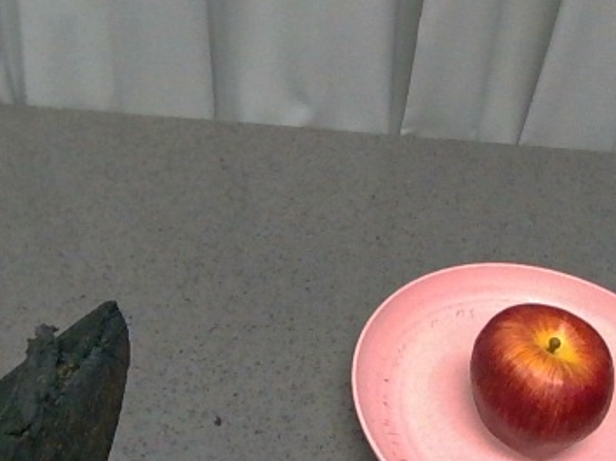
- To tow the apple toward the nearer side edge of the picture, do you pull it right?
- yes
- Where, left or right, would the apple be in a top-bottom flipped copy of the picture?
- right
